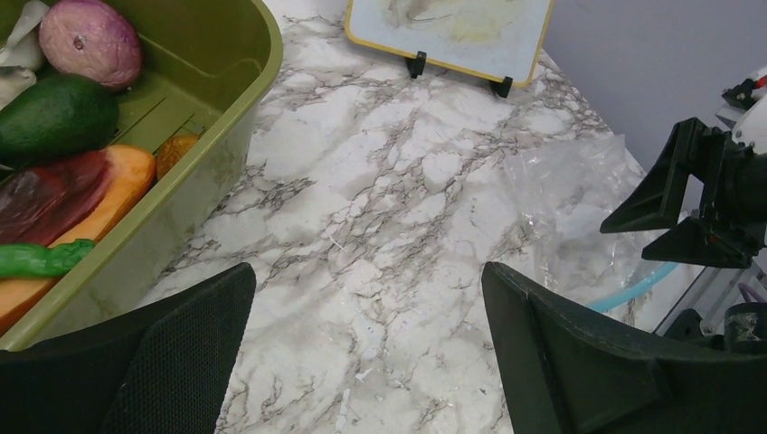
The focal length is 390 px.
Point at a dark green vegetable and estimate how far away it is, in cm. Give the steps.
Position in the image: (27, 259)
Edge pixels: (46, 247), (48, 277)
Size in the image = √((48 − 46)² + (277 − 247)²) = 30 px
Real size ≈ 2.0 cm
Depth = focal length × real size ÷ size in the image = 390 × 2.0 ÷ 30 = 26.0 cm
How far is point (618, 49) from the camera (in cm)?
68.5
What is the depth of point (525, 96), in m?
0.652
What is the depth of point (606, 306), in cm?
50.7
